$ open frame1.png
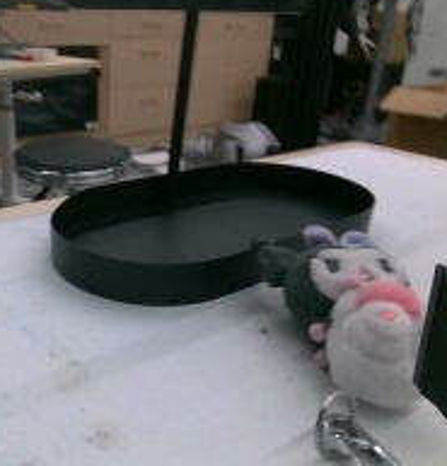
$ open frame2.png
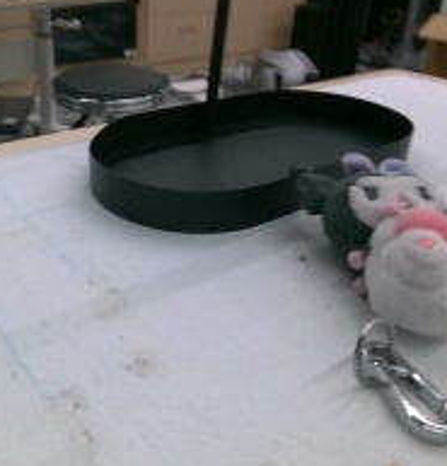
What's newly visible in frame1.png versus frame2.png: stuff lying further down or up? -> up
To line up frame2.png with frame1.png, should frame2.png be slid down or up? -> down
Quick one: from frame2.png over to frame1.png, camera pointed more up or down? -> up
